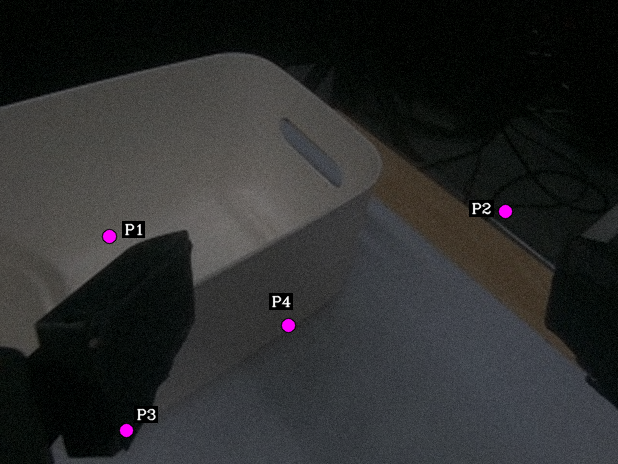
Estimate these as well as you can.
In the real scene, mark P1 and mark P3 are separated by 347 millimeters, point to point.
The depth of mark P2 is 1361 millimeters.
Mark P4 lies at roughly 335 millimeters from the camera.
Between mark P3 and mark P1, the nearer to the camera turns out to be mark P3.
